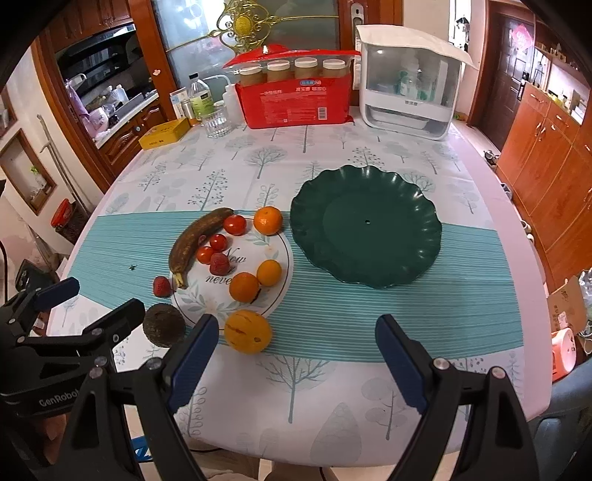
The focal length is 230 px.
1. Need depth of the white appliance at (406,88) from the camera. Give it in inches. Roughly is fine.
Somewhere near 15 inches.
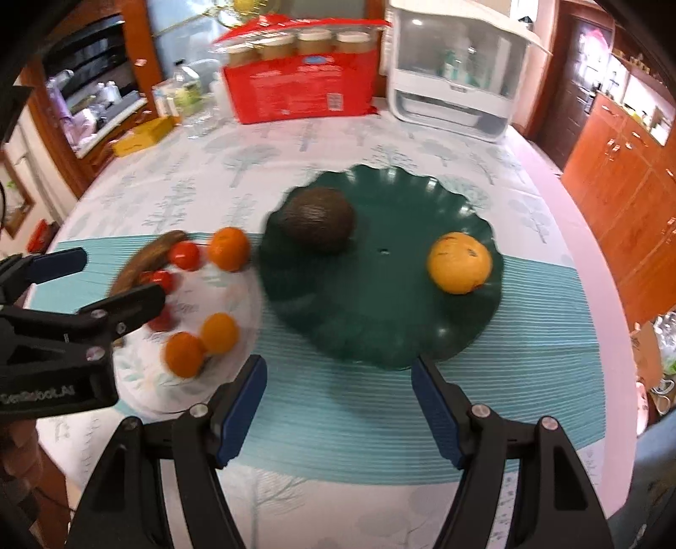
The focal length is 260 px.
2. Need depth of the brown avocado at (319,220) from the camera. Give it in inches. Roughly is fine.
Somewhere near 8 inches.
